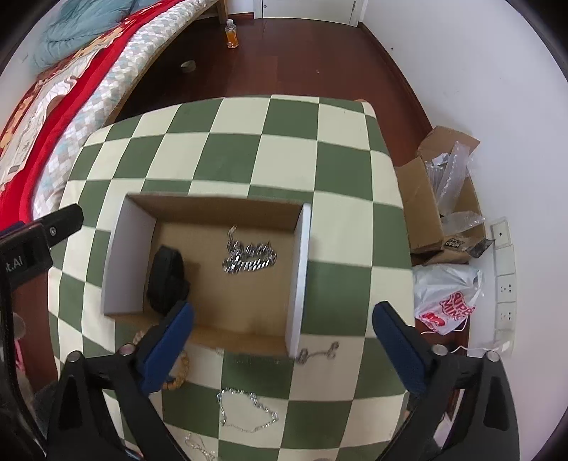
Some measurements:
depth of point 429,245 (cm) ... 53.5
depth of point 363,258 (cm) ... 23.0
depth of point 219,152 (cm) ... 25.8
depth of point 374,156 (cm) ... 26.4
